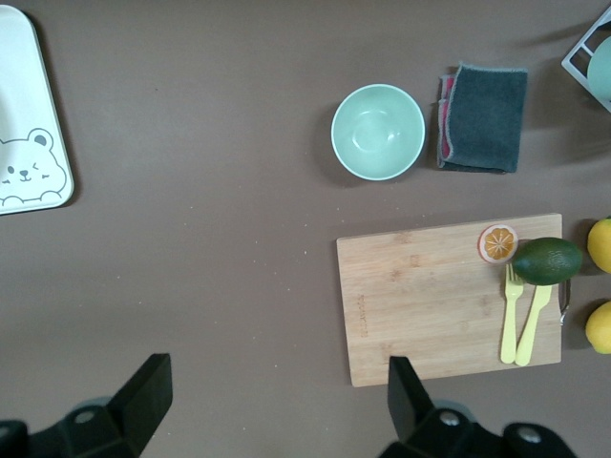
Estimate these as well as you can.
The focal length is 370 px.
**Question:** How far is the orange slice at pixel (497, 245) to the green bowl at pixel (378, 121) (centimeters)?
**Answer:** Somewhere around 24.7 cm.

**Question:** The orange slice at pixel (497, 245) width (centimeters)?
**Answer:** Roughly 5.5 cm.

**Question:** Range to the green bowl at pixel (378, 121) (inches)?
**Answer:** 19.6 in or so.

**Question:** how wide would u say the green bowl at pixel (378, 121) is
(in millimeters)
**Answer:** I'd put it at 117 mm.

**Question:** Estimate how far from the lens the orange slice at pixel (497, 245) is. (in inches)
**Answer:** 20.8 in from the camera.

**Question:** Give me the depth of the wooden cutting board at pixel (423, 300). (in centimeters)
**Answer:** About 54.6 cm from the camera.

